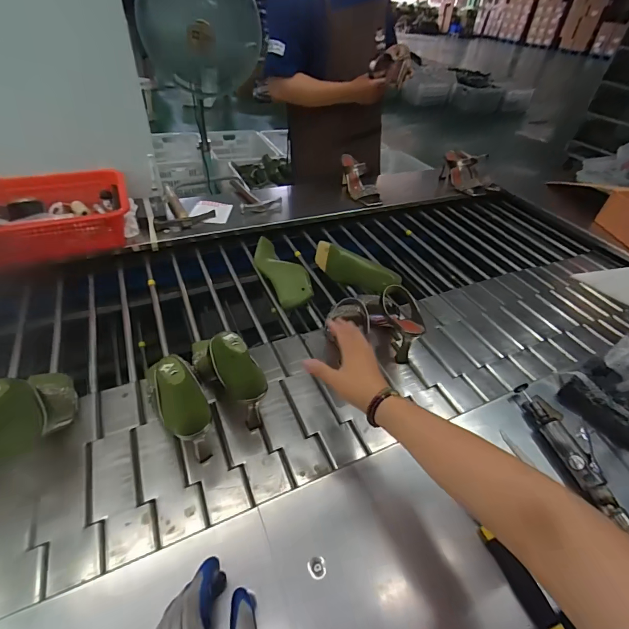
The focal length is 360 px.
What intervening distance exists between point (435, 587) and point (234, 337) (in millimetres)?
434

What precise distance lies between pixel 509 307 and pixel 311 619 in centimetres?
80.3

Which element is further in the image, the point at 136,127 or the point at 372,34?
the point at 372,34

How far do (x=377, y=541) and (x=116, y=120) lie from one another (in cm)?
121.3

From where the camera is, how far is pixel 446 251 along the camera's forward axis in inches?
44.69

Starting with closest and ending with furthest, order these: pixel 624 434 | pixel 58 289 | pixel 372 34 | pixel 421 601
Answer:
pixel 421 601 < pixel 624 434 < pixel 58 289 < pixel 372 34

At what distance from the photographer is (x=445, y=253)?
1131mm

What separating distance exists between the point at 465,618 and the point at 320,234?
93.6 centimetres

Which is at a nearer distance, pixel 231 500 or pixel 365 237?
pixel 231 500

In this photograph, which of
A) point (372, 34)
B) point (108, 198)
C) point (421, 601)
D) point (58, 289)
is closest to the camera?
point (421, 601)

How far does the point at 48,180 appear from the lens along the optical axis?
968 millimetres

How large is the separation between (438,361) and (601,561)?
50.7 cm

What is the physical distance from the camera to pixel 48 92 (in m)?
0.93

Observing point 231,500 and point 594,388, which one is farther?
point 594,388

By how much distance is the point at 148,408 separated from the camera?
616 mm

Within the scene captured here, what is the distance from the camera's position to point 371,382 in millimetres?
473

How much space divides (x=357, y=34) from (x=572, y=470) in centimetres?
127.1

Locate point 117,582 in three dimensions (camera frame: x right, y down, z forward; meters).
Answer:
(-0.220, 0.300, 0.399)

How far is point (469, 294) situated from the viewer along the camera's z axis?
3.089 feet

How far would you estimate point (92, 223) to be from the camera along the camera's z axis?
853 millimetres

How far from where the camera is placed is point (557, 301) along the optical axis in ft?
3.10

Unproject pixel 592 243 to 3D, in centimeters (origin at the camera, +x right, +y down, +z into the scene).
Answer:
(93.1, -23.6, 119.3)

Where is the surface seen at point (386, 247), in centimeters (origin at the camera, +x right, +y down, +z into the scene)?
(22.1, -20.5, 109.6)
